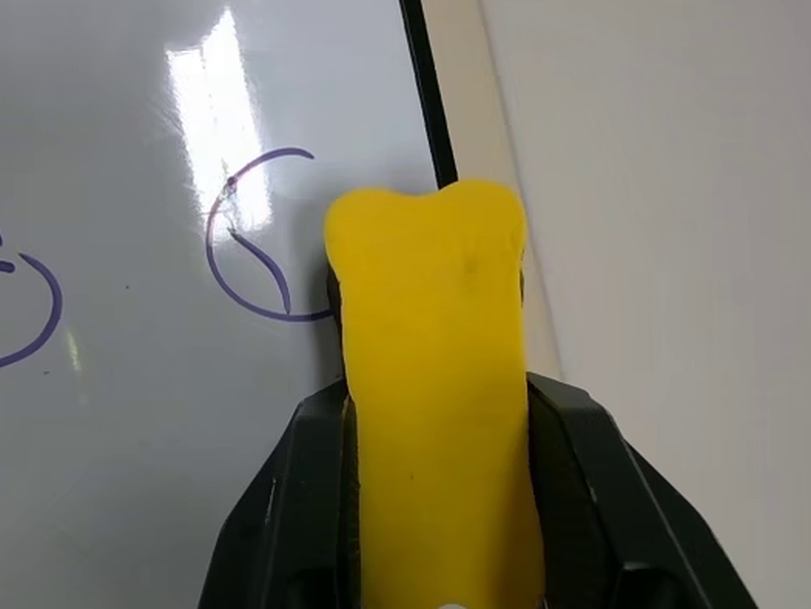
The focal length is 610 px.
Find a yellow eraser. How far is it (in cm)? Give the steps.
Location: (424, 265)
Endpoints: (423, 195), (445, 603)
Apparent size = sqrt((445 - 423)^2 + (603 - 195)^2) = 409 px
Real size ≈ 6.1 cm
Depth = focal length * real size / apparent size = 610 * 6.1 / 409 = 9.1 cm
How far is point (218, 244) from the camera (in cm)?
11.2
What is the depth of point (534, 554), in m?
0.09
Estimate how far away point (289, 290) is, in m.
0.12
